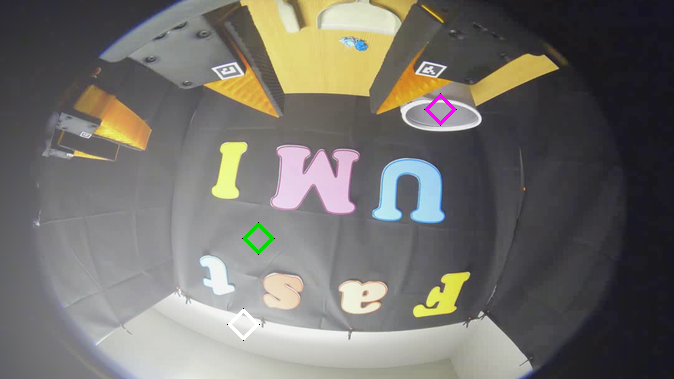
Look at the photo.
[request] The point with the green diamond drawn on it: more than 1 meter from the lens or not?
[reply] Nope
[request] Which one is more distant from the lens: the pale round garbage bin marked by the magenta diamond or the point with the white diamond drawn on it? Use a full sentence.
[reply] Checking the pale round garbage bin marked by the magenta diamond against the point with the white diamond drawn on it, the farther from the camera turns out to be the point with the white diamond drawn on it.
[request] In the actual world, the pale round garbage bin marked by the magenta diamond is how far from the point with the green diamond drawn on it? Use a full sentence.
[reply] As the crow flies, the pale round garbage bin marked by the magenta diamond to the point with the green diamond drawn on it is 0.865 meters.
